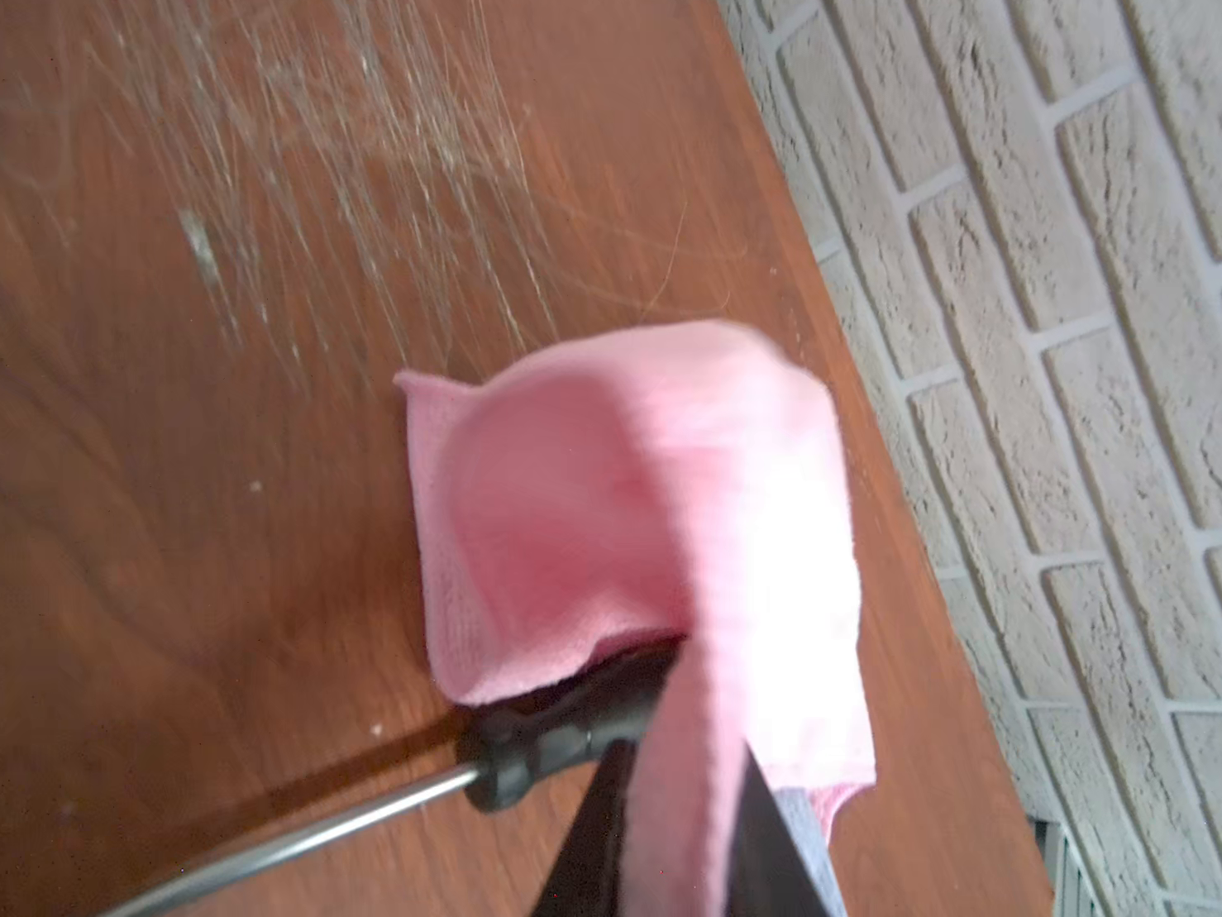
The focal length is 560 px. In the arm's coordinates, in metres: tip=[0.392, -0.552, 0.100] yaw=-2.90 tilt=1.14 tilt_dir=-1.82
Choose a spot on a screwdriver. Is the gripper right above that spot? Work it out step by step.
Screwdriver: at (501, 748)
Where the gripper would land: (496, 734)
Error right in the picture ≈ 0.000 m
Error up in the picture ≈ -0.003 m
Picture right, in the arm's axes = (cos(yaw), sin(yaw)) = (cos(-2.90), sin(-2.90)) = (-0.971, -0.239)
Picture up, in the arm's axes = (-sin(yaw), cos(yaw)) = (0.239, -0.971)
Move = error right × picture right + error up × picture up = 0.000 × (-0.971, -0.239) + (-0.003) × (0.239, -0.971) = (-0.001, 0.003) m
Goal = tip + move = (0.392, -0.552) + (-0.001, 0.003) = (0.391, -0.549) m
Distance to move = √((-0.001)² + 0.003²) = 0.003 m
Lined up (within 0.02 m)? 0.003 < 0.02, so yes
